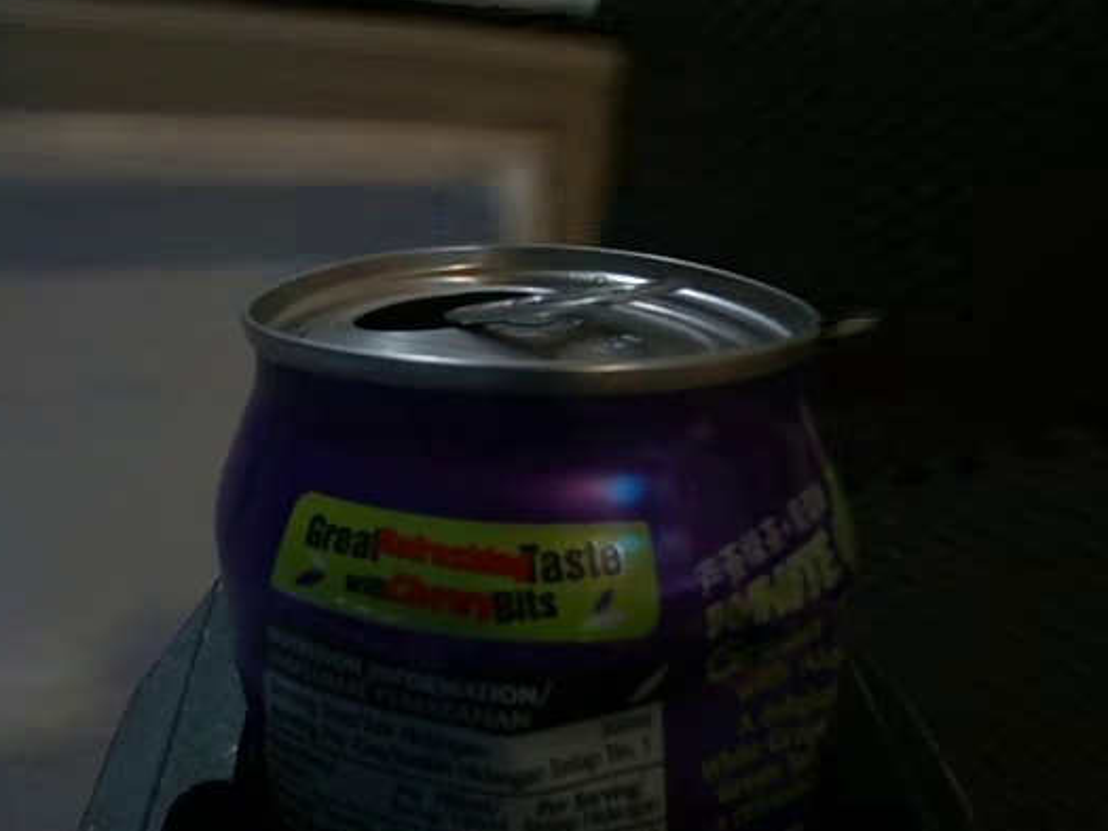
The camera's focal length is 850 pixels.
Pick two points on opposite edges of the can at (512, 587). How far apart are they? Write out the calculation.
True size ~ 4.9 cm
Edges: (227, 587), (844, 587)
Apparent size = 844 - 227 = 617 px
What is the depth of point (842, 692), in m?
0.071
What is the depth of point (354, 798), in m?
0.063
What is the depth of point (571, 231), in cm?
34.6
